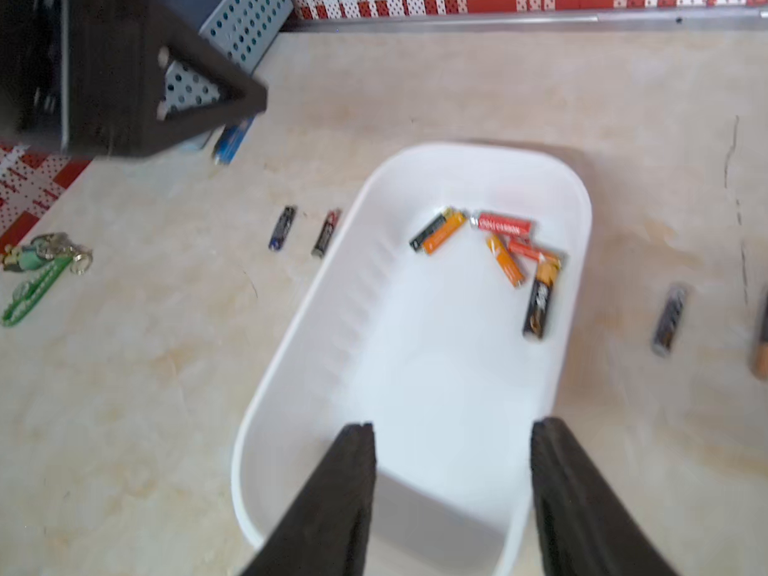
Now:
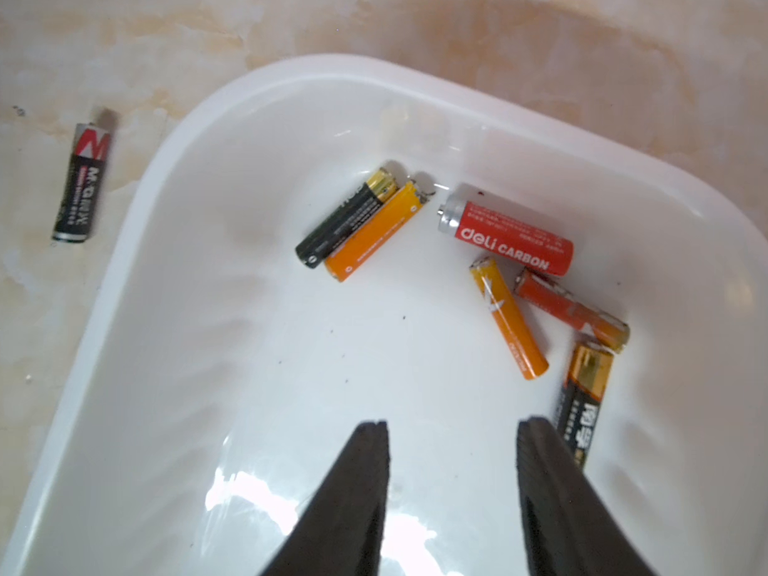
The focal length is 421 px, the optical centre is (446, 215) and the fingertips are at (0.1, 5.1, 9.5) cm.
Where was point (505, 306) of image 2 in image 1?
[501, 254]
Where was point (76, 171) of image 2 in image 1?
[324, 227]
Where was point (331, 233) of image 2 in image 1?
[425, 235]
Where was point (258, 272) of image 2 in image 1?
[393, 254]
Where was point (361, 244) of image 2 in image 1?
[438, 239]
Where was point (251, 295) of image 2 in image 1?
[389, 264]
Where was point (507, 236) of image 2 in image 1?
[501, 222]
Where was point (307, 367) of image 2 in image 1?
[410, 296]
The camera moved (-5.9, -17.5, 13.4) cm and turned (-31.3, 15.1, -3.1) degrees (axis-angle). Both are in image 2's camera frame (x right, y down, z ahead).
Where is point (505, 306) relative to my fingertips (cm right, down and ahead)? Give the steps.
Match in image 1: (501, 254)
Lens distortion: small
Without the rotation = (501, 254) rotated by (31.3, -15.1, 3.1) degrees = (391, 8)
Parallax in y = 8 - 306 = -298 px
Pixels from centre = 8 - 215 = -207 px
Depth = (focal length × move down - pixels from centre × move ahead) / parallax = (421 × (-17.5) - (-207) × 13.4) / (-298) = (-7367.5 - (-2773.8)) / (-298) = -4593.7 / (-298) = 15.4 cm
Right of the camera ≈ 2.1 cm
Down from the camera ≈ 3.1 cm
From the fingertips = (right, down, depth) - fingertips = (2.1, 3.1, 15.4) - (0.1, 5.1, 9.5) = (2.0, -2.0, 5.9) cm
If I closed now, would that point be between the fingertips? no
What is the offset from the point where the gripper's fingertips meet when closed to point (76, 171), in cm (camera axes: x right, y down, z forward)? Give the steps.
Match in image 1: (324, 227)
Lens distortion: small
Without the rotation = (324, 227) rotated by (31.3, -15.1, 3.1) degrees = (160, -56)
Parallax in y = -56 - 171 = -227 px
Pixels from centre = -56 - 215 = -271 px
Depth = (focal length × move down - pixels from centre × move ahead) / parallax = (421 × (-17.5) - (-271) × 13.4) / (-227) = (-7367.5 - (-3631.4)) / (-227) = -3736.1 / (-227) = 16.5 cm
Right of the camera ≈ -14.6 cm
Down from the camera ≈ -1.6 cm
From the fingertips = (right, down, depth) - fingertips = (-14.6, -1.6, 16.5) - (0.1, 5.1, 9.5) = (-14.7, -6.7, 7.0) cm
If I closed now, would that point be between the fingertips? no
